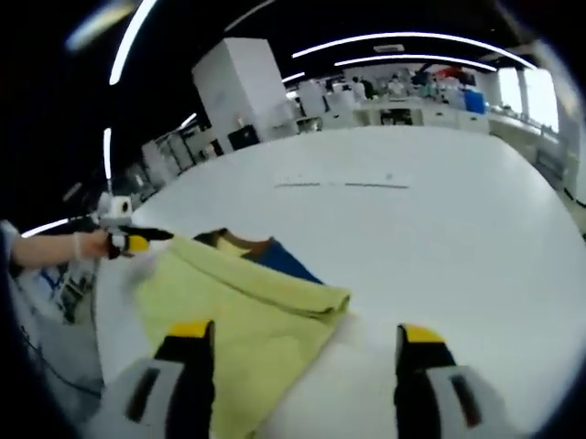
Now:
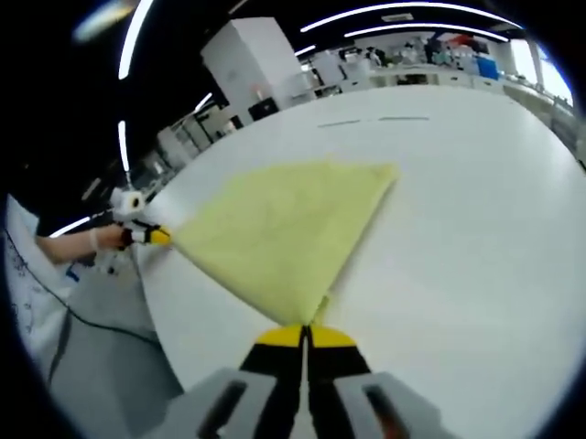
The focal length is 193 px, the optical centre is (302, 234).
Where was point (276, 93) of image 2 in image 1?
[258, 121]
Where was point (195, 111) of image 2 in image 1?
[181, 127]
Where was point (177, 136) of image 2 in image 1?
[161, 151]
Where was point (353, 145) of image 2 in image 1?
[298, 236]
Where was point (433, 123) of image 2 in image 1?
[411, 198]
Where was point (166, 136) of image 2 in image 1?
[149, 150]
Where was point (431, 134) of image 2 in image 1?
[405, 225]
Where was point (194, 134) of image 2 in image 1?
[177, 152]
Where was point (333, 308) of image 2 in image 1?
out of view
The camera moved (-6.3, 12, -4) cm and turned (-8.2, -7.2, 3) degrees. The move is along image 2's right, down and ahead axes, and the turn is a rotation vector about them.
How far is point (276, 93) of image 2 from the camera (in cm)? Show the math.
Match in image 1: (258, 121)
Lens distortion: too large to triangulate
Depth by eye ≈ 219.4 cm
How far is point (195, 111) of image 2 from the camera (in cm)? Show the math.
Match in image 1: (181, 127)
Lens distortion: too large to triangulate
Depth by eye ≈ 440.5 cm
